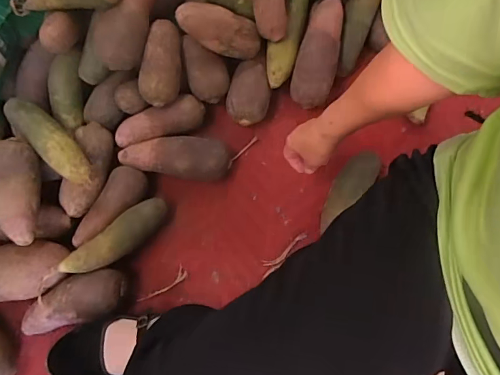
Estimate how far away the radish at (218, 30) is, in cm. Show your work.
Opposite edges: (176, 10), (260, 49)
Real size ≈ 15.9 cm
Apparent size = √((260 - 176)² + (49 - 10)²) = 93 px
Focal length ≈ 400 px
Depth = focal length · real size / apparent size = 400 · 15.9 / 93 = 68.4 cm
